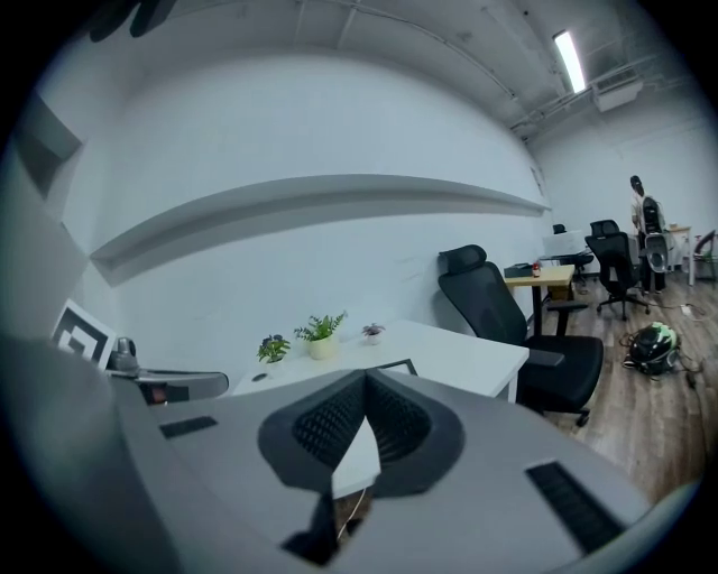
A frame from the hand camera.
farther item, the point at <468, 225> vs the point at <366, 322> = point at <468, 225>
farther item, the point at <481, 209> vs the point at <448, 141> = point at <481, 209>
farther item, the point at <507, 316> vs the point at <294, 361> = point at <507, 316>
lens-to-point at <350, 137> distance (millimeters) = 683
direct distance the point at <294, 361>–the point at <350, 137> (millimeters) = 1084
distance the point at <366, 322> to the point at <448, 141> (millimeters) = 1411
